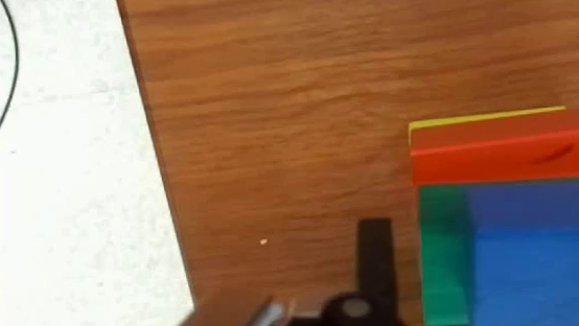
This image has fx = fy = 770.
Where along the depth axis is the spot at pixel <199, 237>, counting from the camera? About 33.2 cm
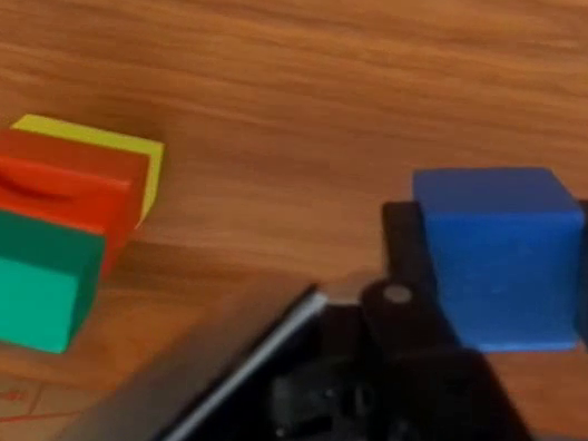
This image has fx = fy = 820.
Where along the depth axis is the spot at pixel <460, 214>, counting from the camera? About 15.8 cm
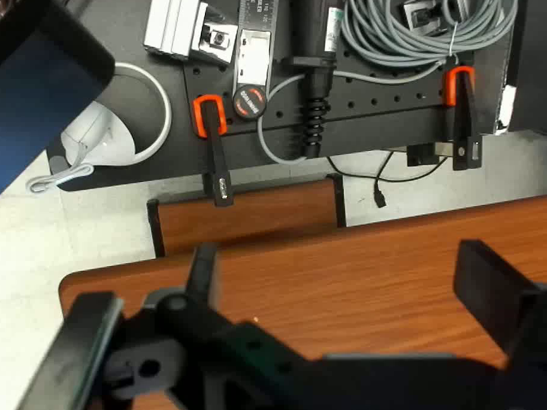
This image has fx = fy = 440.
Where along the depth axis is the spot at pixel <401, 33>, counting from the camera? About 44.0 cm
